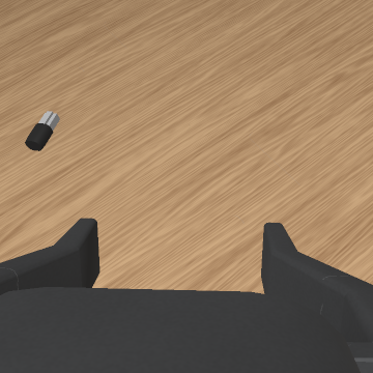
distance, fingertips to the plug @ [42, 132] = 0.253 m.
